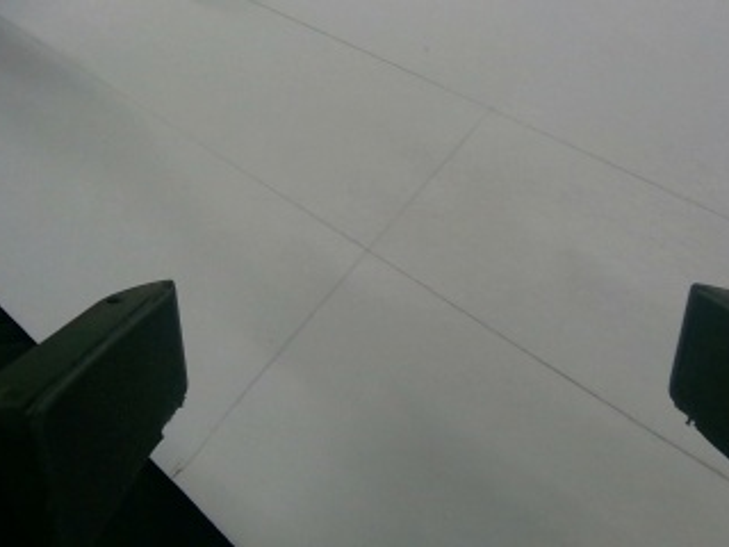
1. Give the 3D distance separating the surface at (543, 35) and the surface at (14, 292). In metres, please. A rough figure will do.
0.27 metres or so.
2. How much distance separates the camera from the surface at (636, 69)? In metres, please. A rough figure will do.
I'd estimate 0.23 metres.
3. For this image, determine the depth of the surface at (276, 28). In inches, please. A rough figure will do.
About 11 inches.
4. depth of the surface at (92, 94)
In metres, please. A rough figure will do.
Somewhere near 0.27 metres.
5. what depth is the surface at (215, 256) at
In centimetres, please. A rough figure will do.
It's about 21 centimetres away.
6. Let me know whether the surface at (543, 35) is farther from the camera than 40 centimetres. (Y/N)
N
